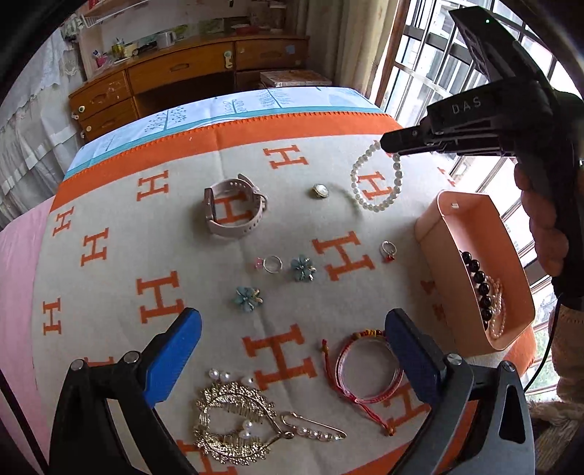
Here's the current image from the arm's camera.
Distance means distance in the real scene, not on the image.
pixel x=323, y=323–pixel x=308, y=387 distance: 5.4 cm
distance camera to pixel x=385, y=223: 22.8 cm
real distance pixel x=472, y=178 to pixel x=385, y=223: 59.8 cm
camera depth of pixel x=271, y=106: 34.7 cm
less depth (pixel x=472, y=178 vs pixel x=239, y=122): Pixel x=239, y=122
pixel x=308, y=387 distance to camera: 14.7 cm
pixel x=432, y=212 → pixel x=239, y=122 length: 30.0 cm
